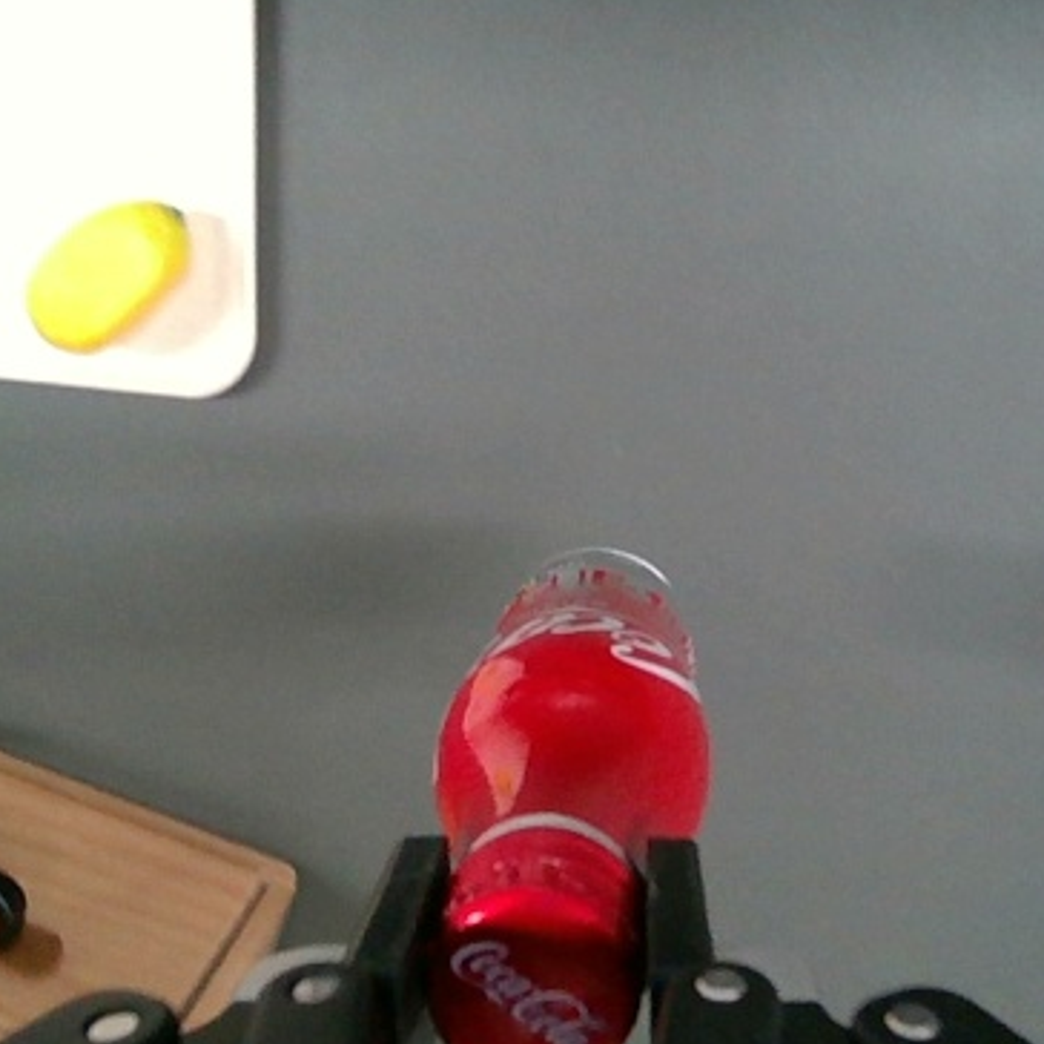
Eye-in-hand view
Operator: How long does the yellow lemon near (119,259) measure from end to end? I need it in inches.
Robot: About 3.2 inches
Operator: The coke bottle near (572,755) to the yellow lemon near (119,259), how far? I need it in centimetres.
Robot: About 40.4 centimetres
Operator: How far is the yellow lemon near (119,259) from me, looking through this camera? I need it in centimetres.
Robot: About 48.3 centimetres
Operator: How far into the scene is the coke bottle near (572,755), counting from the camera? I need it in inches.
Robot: About 6.7 inches
